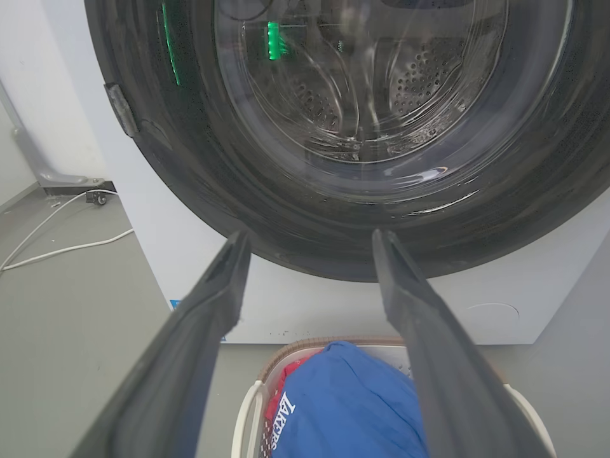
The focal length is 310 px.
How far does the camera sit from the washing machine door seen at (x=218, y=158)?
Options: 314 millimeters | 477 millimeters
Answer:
314 millimeters
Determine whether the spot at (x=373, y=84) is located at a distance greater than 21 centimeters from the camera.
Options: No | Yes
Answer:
Yes
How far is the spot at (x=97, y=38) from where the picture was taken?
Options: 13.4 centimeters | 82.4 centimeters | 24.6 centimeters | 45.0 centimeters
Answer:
24.6 centimeters
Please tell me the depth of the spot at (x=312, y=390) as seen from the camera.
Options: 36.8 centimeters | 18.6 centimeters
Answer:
36.8 centimeters
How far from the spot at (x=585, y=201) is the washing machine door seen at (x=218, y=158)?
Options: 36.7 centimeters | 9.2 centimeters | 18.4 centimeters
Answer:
36.7 centimeters
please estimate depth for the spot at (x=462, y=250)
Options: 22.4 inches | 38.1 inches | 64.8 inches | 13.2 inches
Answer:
13.2 inches
